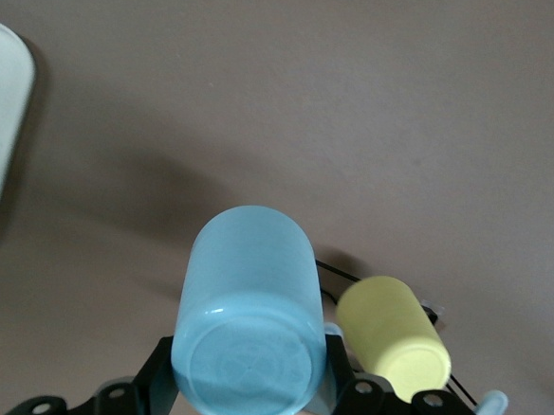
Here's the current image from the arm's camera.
[request] I need to know: is the surface at (289, 224) over 0.1 meters from the camera? Yes or no?
[reply] yes
[request] I need to know: is the surface at (208, 88) over 0.7 meters from the camera? Yes or no?
[reply] no
[request] I need to know: is the surface at (521, 373) over 0.2 meters from the camera? Yes or no?
[reply] yes
